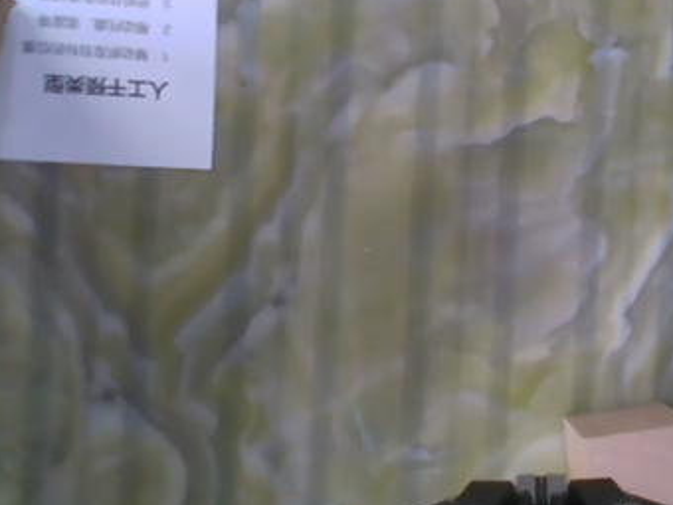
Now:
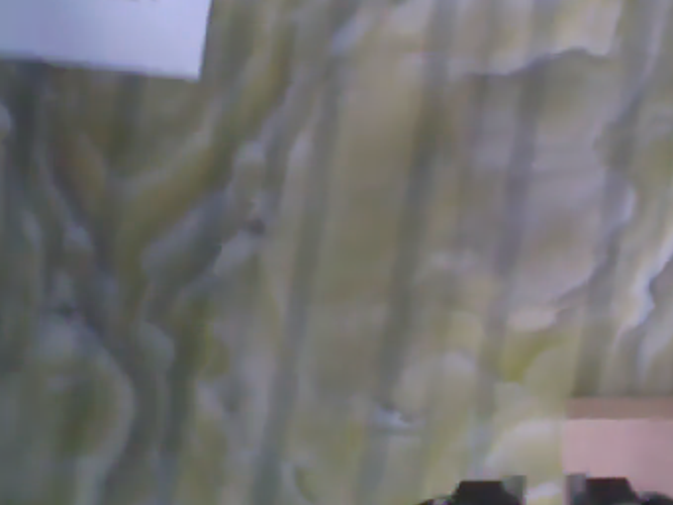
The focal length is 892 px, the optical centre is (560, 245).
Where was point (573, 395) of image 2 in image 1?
[572, 413]
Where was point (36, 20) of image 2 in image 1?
[47, 129]
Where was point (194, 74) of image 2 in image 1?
[207, 165]
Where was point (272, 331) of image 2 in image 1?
[303, 390]
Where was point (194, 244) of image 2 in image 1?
[224, 321]
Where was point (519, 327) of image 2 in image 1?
[521, 362]
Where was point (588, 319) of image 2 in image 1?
[578, 348]
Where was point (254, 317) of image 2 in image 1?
[286, 380]
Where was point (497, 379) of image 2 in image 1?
[507, 408]
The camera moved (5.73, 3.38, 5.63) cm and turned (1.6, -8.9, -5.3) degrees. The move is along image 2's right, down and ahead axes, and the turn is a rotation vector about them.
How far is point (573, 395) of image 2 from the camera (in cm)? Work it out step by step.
Match in image 1: (572, 413)
Lens distortion: small
Without the rotation = (572, 413) rotated by (-1.6, 8.9, 5.3) degrees = (695, 448)
Disparity in x = 695 - 573 = 122 px
Pixels from centre = 695 - 560 = 135 px
Depth = (focal length × move right - pixels from centre × move ahead) / disparity = (892 × 5.73 - 135 × 5.63) / 122 = (5111.16 - 760.05) / 122 = 4351.11 / 122 = 35.7 cm
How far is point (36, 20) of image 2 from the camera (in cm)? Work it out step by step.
Match in image 1: (47, 129)
Lens distortion: small
Without the rotation = (47, 129) rotated by (-1.6, 8.9, 5.3) degrees = (229, 124)
Disparity in x = 229 - 36 = 193 px
Pixels from centre = 229 - 560 = -331 px
Depth = (focal length × move right - pixels from centre × move ahead) / disparity = (892 × 5.73 - (-331) × 5.63) / 193 = (5111.16 - (-1863.53)) / 193 = 6974.69 / 193 = 36.1 cm
